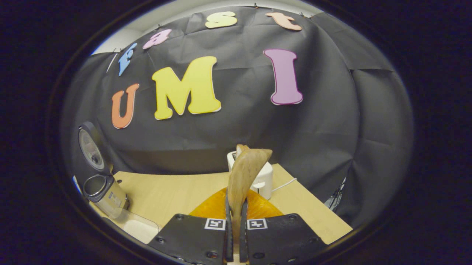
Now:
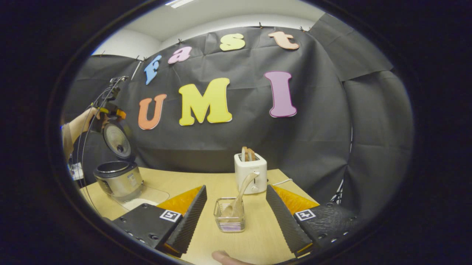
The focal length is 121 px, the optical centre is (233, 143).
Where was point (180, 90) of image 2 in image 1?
[153, 76]
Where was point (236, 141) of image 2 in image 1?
[229, 135]
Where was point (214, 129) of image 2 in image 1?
[199, 121]
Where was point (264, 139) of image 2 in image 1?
[263, 132]
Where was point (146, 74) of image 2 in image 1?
[120, 65]
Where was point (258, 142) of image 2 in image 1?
[257, 137]
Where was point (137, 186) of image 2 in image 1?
[122, 204]
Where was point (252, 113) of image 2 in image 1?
[248, 99]
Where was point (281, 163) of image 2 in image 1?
[281, 157]
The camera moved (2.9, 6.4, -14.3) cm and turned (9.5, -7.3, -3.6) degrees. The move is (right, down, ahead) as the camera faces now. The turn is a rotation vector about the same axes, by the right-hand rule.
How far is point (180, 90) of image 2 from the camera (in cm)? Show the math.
Match in image 1: (153, 76)
Lens distortion: too large to triangulate
Estimated depth ≈ 70.2 cm
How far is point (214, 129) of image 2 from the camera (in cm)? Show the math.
Match in image 1: (199, 121)
Lens distortion: small
Without the rotation = (199, 121) rotated by (-9.5, 7.3, 3.6) degrees = (216, 140)
Shift in y = 140 − 129 = 11 px
Pixels from centre = 140 − 143 = -3 px
Depth = (focal length × move down − pixels from centre × move ahead) ÷ shift = (121 × 6.4 − (-3) × (-14.3)) ÷ 11 = (774.4 − 42.9) ÷ 11 = 731.5 ÷ 11 = 66.5 cm
